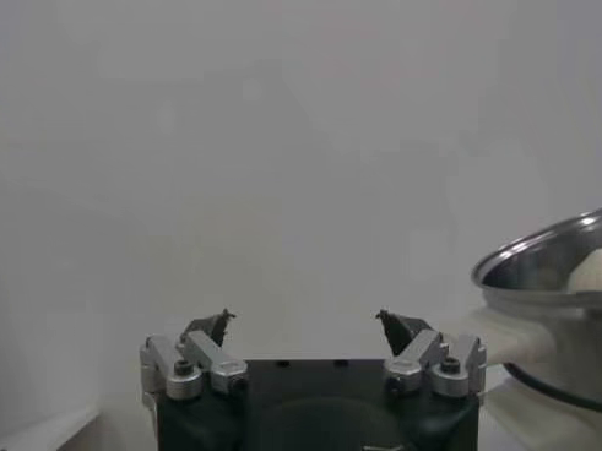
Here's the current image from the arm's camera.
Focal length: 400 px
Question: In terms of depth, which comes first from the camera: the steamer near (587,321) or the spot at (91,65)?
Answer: The steamer near (587,321).

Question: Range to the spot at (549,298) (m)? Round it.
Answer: 0.24 m.

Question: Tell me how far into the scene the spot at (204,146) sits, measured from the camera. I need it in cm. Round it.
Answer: 65 cm.

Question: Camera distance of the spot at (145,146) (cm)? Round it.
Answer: 65 cm.

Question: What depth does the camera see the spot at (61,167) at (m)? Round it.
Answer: 0.65 m.

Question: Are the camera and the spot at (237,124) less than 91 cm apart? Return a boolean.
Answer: True

